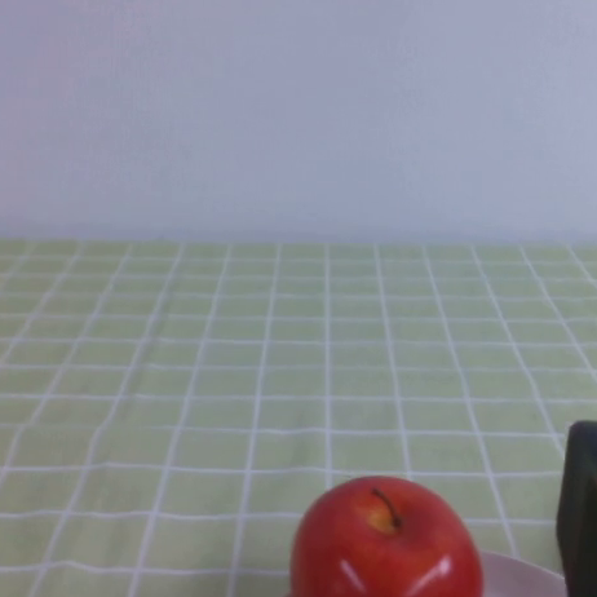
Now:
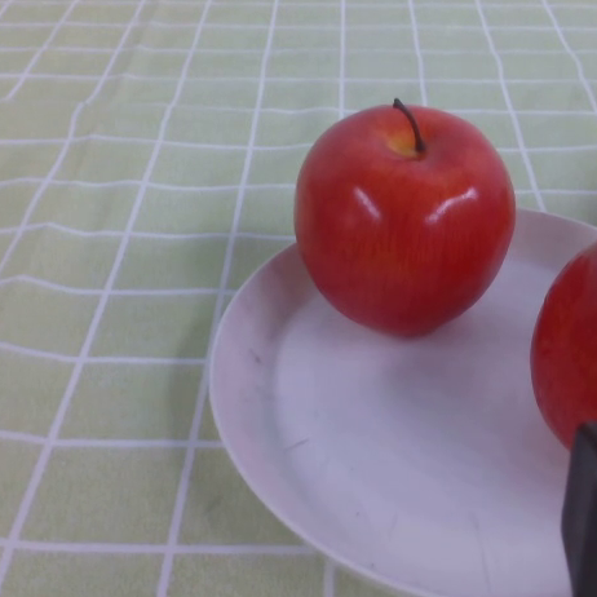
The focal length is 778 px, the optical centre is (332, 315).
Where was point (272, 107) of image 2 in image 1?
[266, 428]
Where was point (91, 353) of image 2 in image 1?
out of view
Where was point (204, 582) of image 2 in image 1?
out of view
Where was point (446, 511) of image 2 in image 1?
out of view
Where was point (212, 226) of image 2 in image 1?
[214, 560]
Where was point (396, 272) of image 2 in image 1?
out of view
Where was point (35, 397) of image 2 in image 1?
out of view
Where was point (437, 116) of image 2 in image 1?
[412, 489]
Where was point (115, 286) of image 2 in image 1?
out of view
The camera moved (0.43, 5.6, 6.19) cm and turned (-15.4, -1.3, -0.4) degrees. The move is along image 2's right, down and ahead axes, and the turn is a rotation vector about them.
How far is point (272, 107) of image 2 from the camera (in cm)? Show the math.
Match in image 1: (266, 428)
Lens distortion: small
With the camera's turn undone = (266, 428) rotated by (15.4, 1.3, 0.4) degrees = (284, 217)
Parallax in y = 217 - 107 = 110 px
Pixels from centre = 217 - 315 = -98 px
Depth = (focal length * move down - pixels from centre * move ahead) / parallax = (778 * 5.6 - (-98) * 6.19) / 110 = (4356.8 - (-606.62)) / 110 = 4963.42 / 110 = 45.1 cm
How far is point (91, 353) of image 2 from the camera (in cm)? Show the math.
Match in image 1: out of view, so can't triangulate
Estimated depth ≈ 30.3 cm
